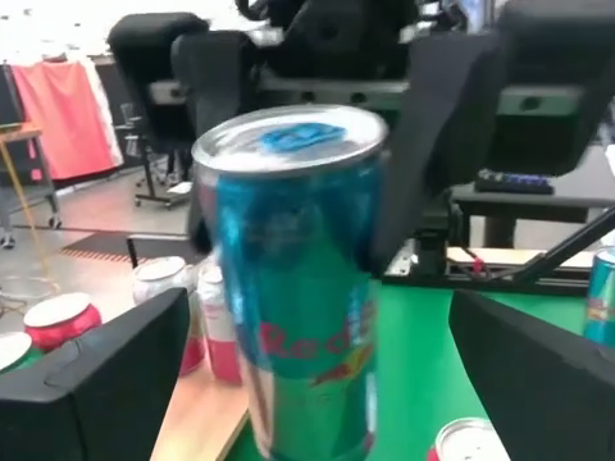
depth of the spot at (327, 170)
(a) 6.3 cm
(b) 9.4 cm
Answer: b
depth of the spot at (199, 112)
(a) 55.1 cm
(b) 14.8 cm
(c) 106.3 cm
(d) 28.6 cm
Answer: b
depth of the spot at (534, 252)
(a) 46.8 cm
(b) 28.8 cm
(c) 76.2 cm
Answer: c
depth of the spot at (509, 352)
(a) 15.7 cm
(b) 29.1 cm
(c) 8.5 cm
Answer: c
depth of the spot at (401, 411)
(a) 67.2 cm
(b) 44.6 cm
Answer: b
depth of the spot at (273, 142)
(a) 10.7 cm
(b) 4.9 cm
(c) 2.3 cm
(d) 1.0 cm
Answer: a
